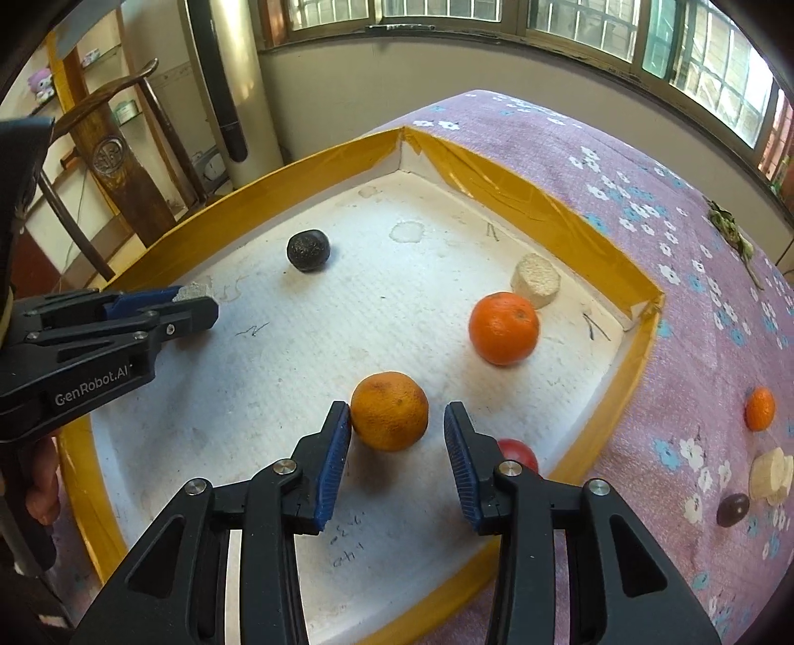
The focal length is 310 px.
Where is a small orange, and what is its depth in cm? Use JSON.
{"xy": [502, 323], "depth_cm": 13.0}
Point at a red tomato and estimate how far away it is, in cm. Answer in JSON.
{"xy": [514, 449], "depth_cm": 10.4}
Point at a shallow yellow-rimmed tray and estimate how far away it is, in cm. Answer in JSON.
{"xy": [428, 227], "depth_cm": 19.9}
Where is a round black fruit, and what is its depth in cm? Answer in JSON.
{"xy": [310, 247], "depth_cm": 16.7}
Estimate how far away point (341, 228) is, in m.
0.199
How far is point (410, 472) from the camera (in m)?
0.123
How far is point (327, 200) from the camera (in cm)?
21.6
